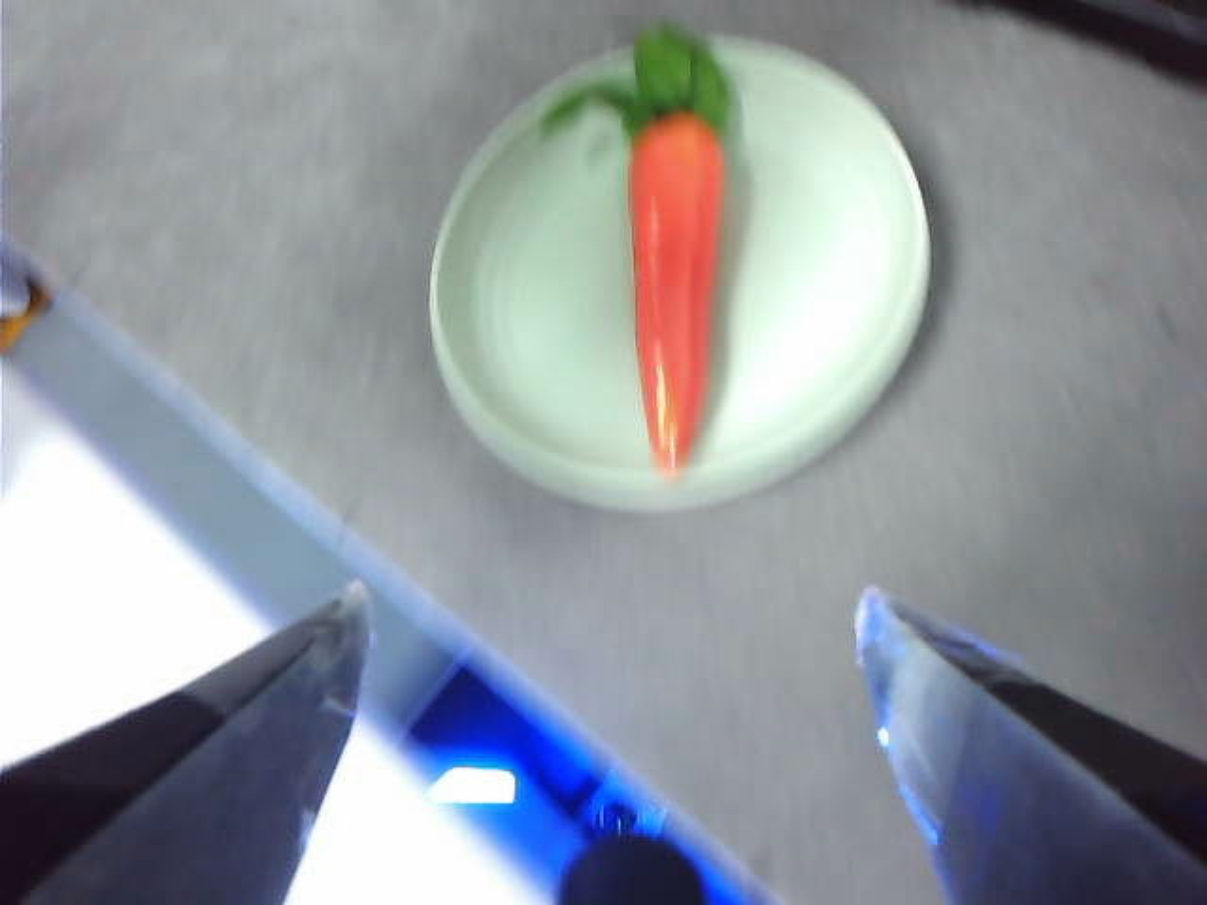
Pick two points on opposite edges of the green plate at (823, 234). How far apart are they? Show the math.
Real size ≈ 19.7 cm
Opposite edges: (431, 310), (926, 241)
Size in the image = √((926 - 431)² + (310 - 241)²) = 500 px
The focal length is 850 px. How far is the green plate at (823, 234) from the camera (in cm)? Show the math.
Distance from the camera = focal length · real size / size in the image = 850 · 19.7 / 500 = 33.5 cm
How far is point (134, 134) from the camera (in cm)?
46.1
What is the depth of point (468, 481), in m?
0.358
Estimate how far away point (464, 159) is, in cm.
40.4
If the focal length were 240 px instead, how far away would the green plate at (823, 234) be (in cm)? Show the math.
Distance from the camera = focal length · real size / size in the image = 240 · 19.7 / 500 = 9.5 cm
